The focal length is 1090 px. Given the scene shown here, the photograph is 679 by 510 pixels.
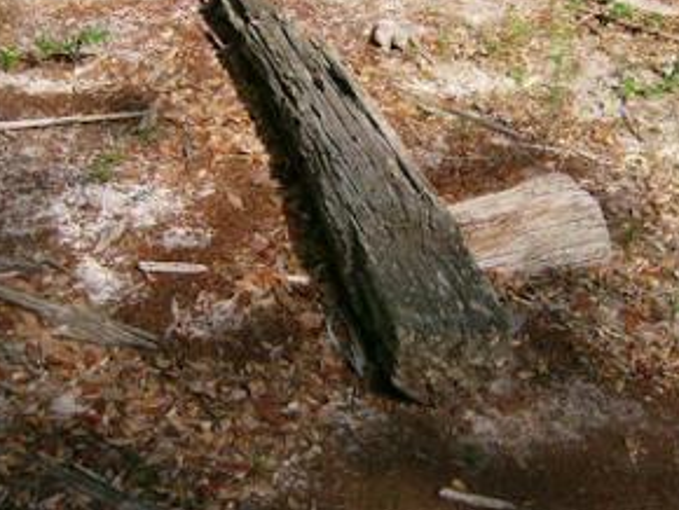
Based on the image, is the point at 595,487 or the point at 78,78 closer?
the point at 595,487

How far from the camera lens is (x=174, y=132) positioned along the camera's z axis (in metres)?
3.98

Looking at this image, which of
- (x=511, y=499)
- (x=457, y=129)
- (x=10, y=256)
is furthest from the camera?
(x=457, y=129)

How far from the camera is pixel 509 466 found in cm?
284

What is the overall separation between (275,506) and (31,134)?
1843mm

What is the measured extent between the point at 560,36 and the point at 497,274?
1.72 meters

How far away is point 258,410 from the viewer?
9.69ft

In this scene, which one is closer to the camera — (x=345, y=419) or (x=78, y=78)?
(x=345, y=419)

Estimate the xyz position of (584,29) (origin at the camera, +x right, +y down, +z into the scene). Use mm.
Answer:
(1103, -1016, 4803)

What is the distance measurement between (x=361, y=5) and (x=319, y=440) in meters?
2.57

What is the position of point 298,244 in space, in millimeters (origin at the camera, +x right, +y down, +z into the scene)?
(-130, -35, 3513)

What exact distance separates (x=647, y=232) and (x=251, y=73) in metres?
1.66

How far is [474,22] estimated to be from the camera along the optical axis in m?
4.79

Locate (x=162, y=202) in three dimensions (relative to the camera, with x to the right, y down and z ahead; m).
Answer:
(-0.59, -0.18, 3.66)

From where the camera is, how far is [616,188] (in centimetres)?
389

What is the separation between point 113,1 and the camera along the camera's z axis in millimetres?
4729

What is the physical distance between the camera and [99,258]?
3.42 m

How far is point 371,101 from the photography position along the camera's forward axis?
3.88m

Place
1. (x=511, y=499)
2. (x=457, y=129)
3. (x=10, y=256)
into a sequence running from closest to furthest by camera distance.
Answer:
1. (x=511, y=499)
2. (x=10, y=256)
3. (x=457, y=129)

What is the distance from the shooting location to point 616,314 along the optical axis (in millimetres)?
3353

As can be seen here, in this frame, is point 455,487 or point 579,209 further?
point 579,209

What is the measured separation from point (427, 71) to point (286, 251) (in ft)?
4.37

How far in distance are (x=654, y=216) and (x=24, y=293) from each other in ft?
6.87
